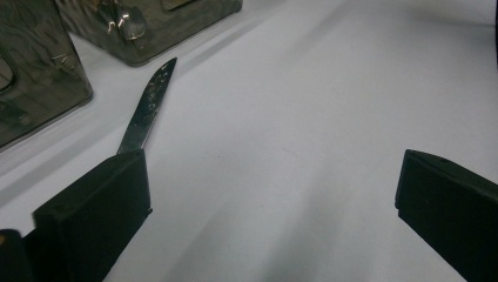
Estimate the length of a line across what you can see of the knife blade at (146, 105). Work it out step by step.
Real size ≈ 1.5 cm
Endpoints: (138, 102), (158, 110)
Size in the image = √((158 - 138)² + (110 - 102)²) = 22 px
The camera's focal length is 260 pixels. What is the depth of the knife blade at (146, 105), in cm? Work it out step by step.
Depth = focal length · real size / size in the image = 260 · 1.5 / 22 = 17.7 cm
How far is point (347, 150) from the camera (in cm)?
17.0
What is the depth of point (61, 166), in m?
0.139
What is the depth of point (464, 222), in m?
0.066
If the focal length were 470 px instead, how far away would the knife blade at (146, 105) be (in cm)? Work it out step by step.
Depth = focal length · real size / size in the image = 470 · 1.5 / 22 = 32.0 cm
